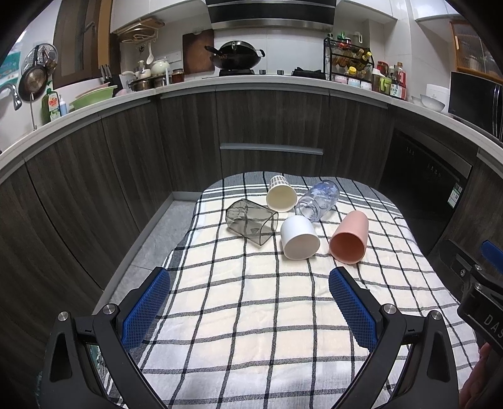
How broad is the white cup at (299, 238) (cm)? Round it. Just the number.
6

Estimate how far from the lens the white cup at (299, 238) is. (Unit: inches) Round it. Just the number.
12

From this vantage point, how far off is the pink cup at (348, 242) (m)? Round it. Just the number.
0.35

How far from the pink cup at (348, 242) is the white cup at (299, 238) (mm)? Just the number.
117

